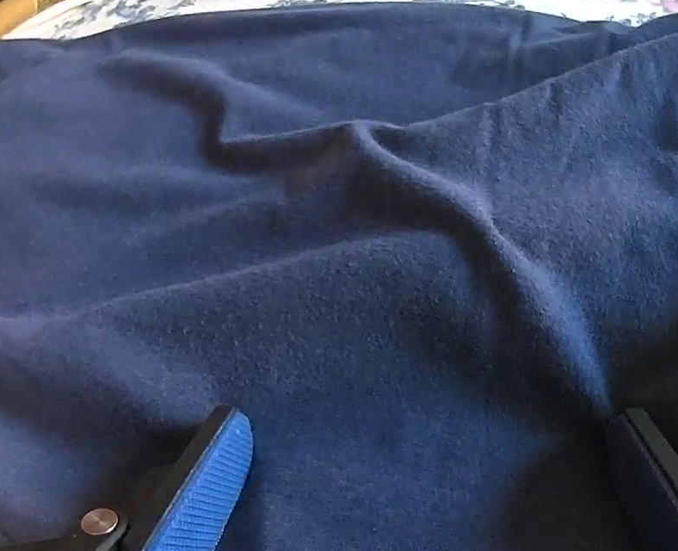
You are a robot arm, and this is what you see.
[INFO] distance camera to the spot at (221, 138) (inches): 7.8
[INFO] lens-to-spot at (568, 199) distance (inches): 5.4
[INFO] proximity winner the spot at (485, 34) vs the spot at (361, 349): spot at (361, 349)
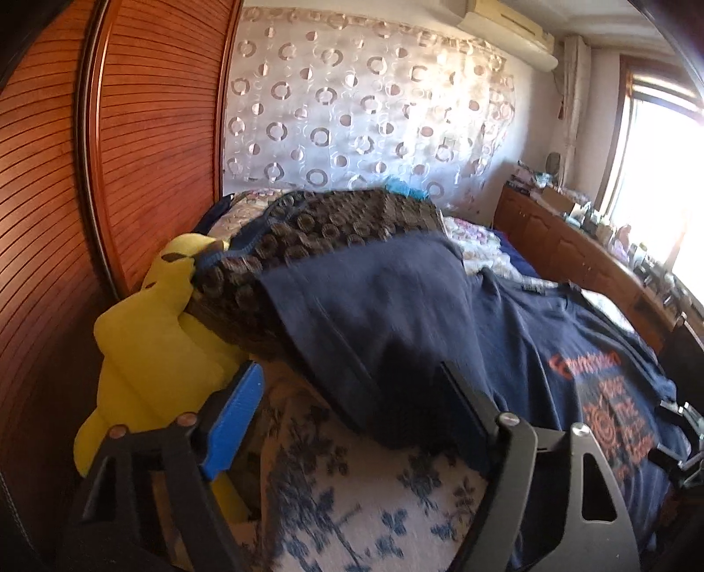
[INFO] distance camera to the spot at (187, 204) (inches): 31.1
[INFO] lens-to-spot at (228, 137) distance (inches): 64.8
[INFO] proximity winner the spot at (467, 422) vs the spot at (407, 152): spot at (467, 422)
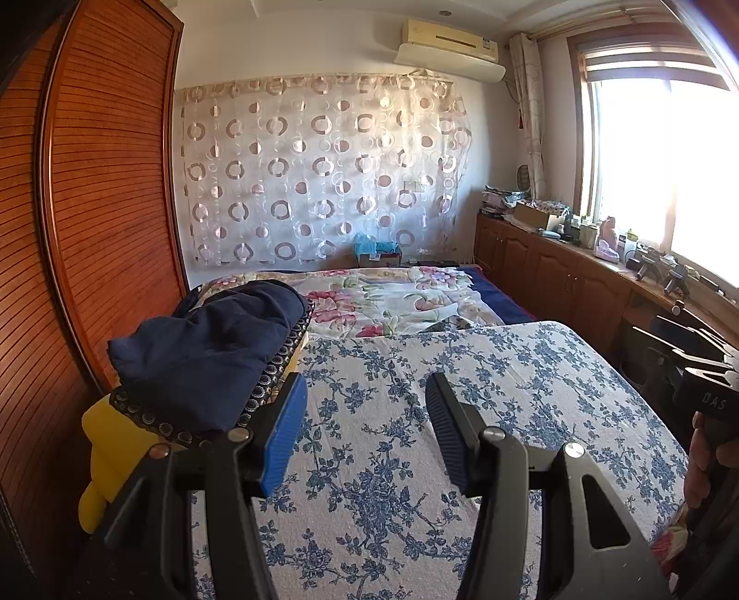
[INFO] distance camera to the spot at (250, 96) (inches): 58.6
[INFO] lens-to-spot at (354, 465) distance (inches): 10.2
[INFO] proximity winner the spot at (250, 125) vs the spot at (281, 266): spot at (250, 125)
